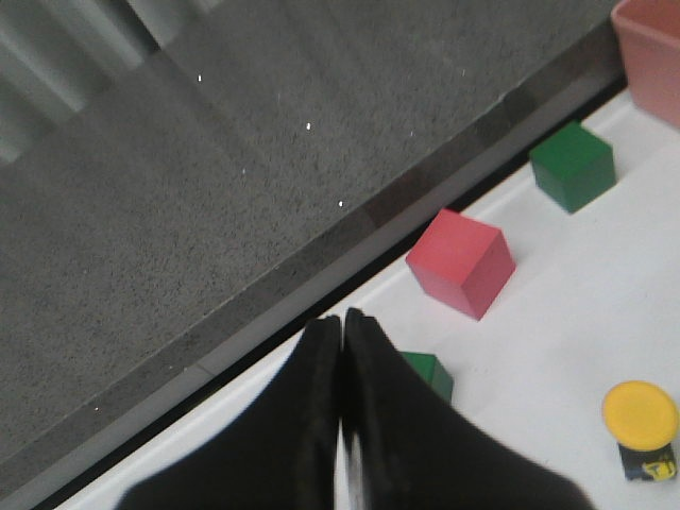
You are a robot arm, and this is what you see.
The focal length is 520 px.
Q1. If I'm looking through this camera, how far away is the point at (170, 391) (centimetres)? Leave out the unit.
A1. 51.9

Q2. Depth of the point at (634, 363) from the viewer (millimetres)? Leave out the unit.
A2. 379

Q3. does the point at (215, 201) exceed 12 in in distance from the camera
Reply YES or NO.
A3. YES.

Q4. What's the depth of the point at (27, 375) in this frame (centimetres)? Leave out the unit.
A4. 53.5

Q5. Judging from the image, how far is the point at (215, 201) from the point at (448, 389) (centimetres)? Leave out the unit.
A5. 31.3

